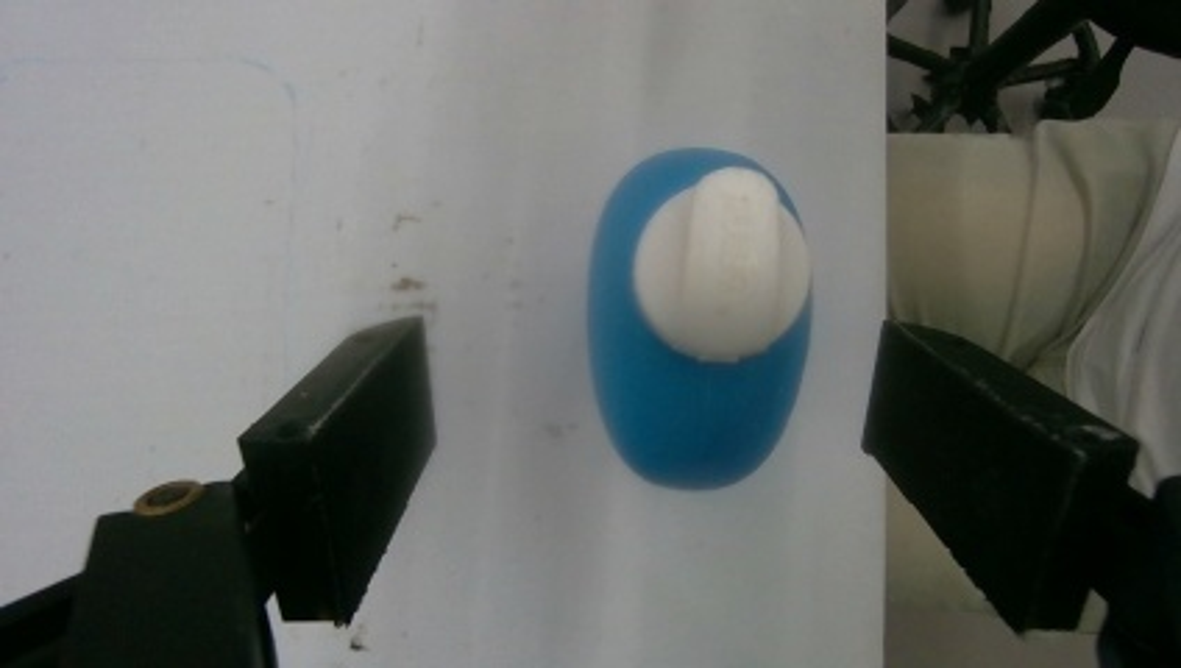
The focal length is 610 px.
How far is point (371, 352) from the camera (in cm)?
8.8
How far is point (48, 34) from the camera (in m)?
0.315
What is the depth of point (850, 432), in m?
0.292
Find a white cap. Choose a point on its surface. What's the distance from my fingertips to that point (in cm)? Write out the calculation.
Where the fingertips would meet: pixel (642, 374), depth ~ 11.4 cm
White cap: pixel (722, 265), depth ~ 10.3 cm
Forward = object depth - fingertip depth = 10.3 - 11.4 = -1.1 cm
Right of the fingertips ~ 1.3 cm
Down from the fingertips ~ -1.9 cm
Total distance = sqrt(forward**2 + right**2 + down**2) = sqrt((-1.1)**2 + 1.3**2 + (-1.9)**2) = 2.6 cm
